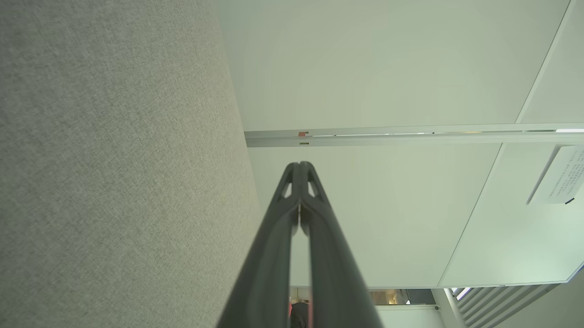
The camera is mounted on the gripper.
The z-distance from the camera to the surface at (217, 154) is 12.8 inches.
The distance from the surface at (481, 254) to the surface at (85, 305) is 50.5 inches.
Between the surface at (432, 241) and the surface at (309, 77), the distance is 33.1 inches.
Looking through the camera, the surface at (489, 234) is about 34.2 inches away.
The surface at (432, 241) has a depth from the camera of 36.2 inches.
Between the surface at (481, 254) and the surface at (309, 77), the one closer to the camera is the surface at (309, 77).
